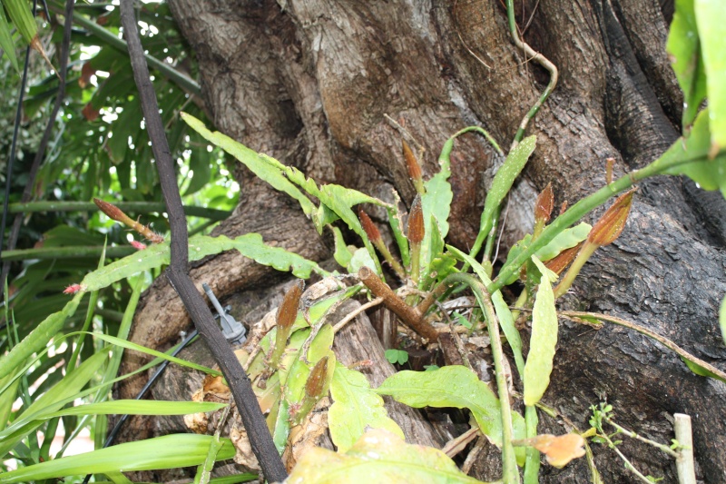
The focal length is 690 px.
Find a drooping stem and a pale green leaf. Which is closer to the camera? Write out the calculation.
Drooping stem: pixel (498, 370), depth: about 72.8 cm
Pale green leaf: pixel (136, 409), depth: about 80.2 cm
Compare the depths: 72.8 < 80.2
Closer: drooping stem
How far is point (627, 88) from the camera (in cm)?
119.0
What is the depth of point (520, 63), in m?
1.136
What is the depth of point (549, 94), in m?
1.153
